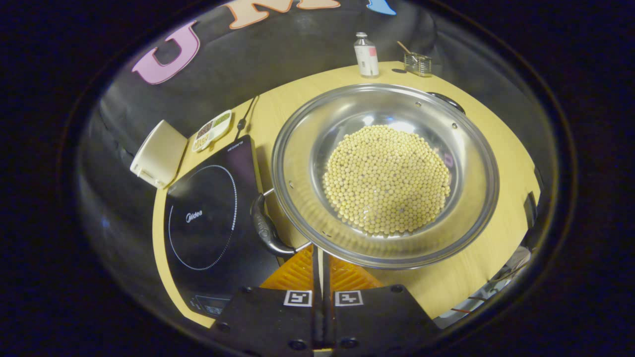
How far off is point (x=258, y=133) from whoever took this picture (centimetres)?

Approximately 35.2 centimetres.

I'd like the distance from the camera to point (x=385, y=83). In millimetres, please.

Roughly 349 millimetres.

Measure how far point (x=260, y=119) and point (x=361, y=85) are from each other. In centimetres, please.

They're about 28.7 centimetres apart.

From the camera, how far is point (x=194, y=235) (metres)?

It's 0.176 metres away.

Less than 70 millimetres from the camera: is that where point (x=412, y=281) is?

No.

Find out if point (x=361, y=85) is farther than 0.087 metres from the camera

Yes.

